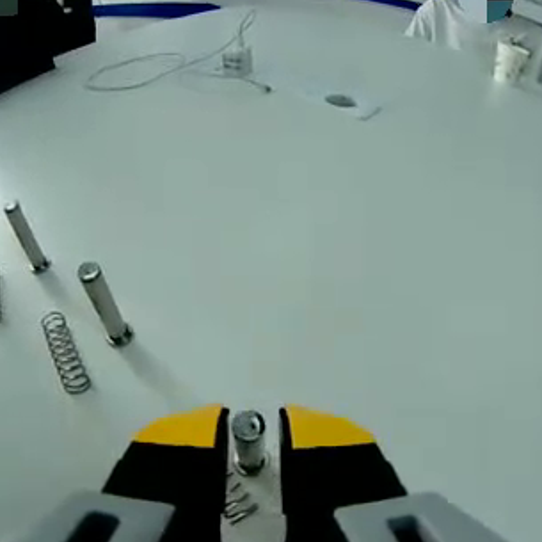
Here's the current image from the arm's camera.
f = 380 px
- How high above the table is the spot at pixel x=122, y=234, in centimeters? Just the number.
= 0.0
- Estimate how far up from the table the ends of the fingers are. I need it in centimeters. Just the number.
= 5.0
